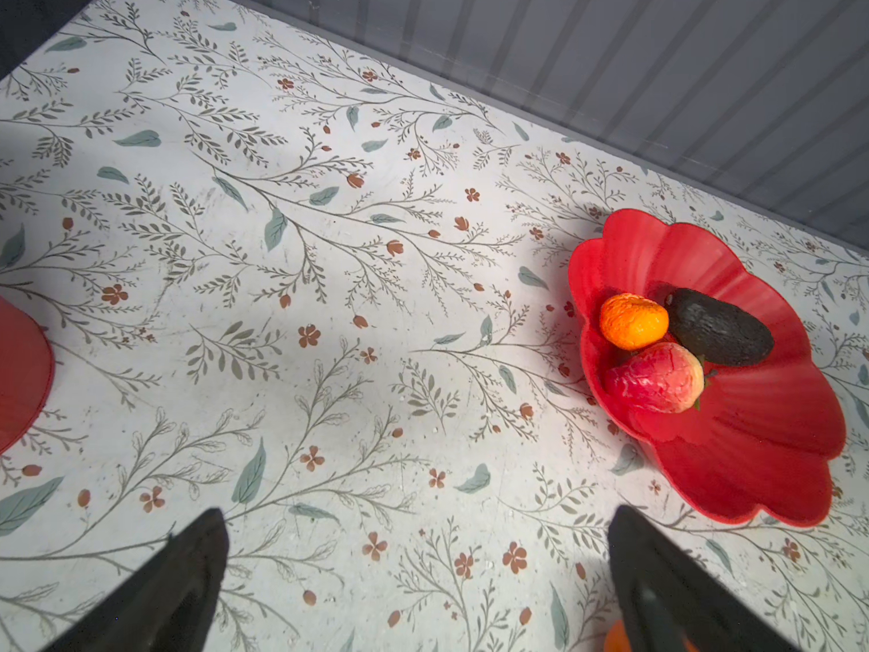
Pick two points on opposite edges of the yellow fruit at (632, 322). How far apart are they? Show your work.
Actual span ~ 4.4 cm
Edge pixels: (623, 349), (641, 297)
Span in the image = sqrt((641 - 623)**2 + (349 - 297)**2) = 55 px
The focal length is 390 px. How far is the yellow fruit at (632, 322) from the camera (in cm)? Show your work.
Depth = focal length * actual span / span in the image = 390 * 4.4 / 55 = 31.2 cm
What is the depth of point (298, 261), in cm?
30.4
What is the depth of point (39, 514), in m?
0.200
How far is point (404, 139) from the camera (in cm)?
39.5
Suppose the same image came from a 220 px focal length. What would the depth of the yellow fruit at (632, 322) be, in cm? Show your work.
Depth = focal length * actual span / span in the image = 220 * 4.4 / 55 = 17.6 cm
